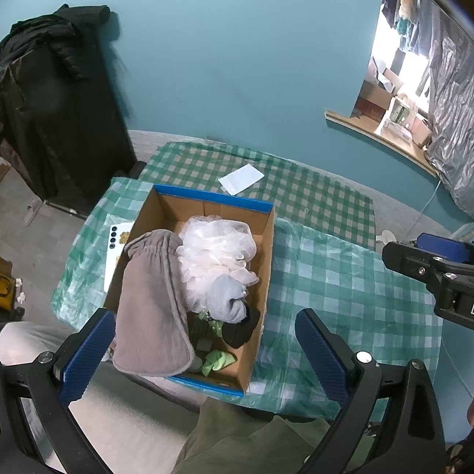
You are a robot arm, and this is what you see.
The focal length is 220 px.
Prompt: What's the distance to the checked tablecloth located at (332, 284) from the camera position? A rough figure will do. Don't use digits.
Response: Forty centimetres.

Prompt: Distance of the black cloth located at (241, 328) from the lens? A rough figure will do. Don't use digits.
Response: Thirty centimetres.

Prompt: How much distance lies between the white paper located at (240, 179) and the cardboard box located at (265, 263), point to point? A rough figure will do. Don't use digits.
Response: Seventy-one centimetres.

Prompt: Which would the camera see as farther away: the green cloth located at (216, 358) or the grey towel located at (152, 302)?
Response: The green cloth.

Prompt: Could you figure out which of the pale blue rolled sock located at (226, 297) and the cardboard box located at (265, 263) is farther away?
Response: The cardboard box.

